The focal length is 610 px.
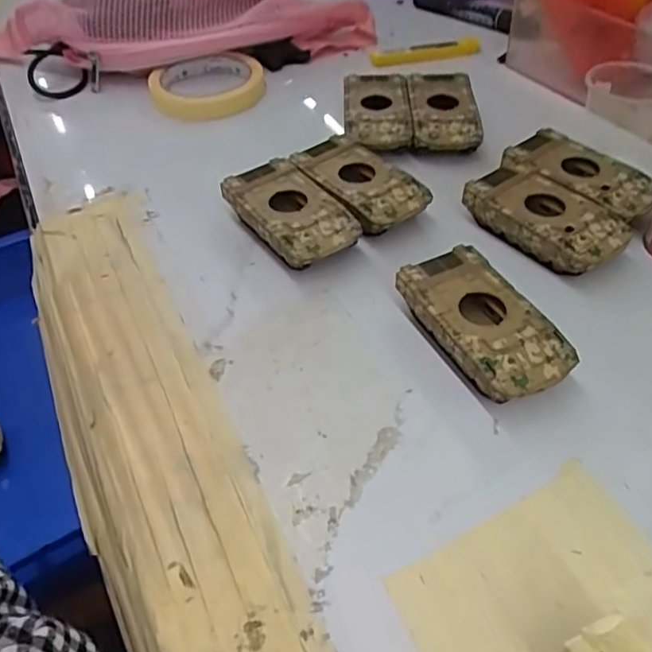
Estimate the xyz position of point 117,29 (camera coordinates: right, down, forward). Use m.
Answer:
(-0.194, -0.275, 0.567)

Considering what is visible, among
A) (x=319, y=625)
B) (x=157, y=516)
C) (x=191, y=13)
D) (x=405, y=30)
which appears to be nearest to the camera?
(x=319, y=625)

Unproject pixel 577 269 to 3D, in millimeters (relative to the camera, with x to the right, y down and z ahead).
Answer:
(143, -32, 349)

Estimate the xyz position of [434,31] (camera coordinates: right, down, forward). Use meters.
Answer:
(0.116, -0.315, 0.654)

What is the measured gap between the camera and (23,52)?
1.931 feet

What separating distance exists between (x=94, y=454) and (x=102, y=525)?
36 mm

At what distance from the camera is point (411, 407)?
30.6cm

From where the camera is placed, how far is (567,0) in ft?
1.539

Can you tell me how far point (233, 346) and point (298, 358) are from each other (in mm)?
37

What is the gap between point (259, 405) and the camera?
1.020ft

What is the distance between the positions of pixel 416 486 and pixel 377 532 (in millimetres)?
28

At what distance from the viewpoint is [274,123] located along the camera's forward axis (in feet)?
1.870

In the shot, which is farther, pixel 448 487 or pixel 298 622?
pixel 448 487

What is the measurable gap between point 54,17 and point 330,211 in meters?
0.369

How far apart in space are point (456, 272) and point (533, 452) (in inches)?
4.10

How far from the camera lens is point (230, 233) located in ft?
1.315

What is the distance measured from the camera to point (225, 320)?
0.351 m

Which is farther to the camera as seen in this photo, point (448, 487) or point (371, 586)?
point (448, 487)

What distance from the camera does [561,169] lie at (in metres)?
0.401

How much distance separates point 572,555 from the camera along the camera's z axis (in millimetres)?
253

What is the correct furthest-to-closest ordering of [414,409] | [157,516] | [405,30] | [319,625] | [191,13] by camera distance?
[405,30] → [191,13] → [414,409] → [157,516] → [319,625]

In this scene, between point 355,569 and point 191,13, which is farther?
point 191,13

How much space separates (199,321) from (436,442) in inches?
5.86
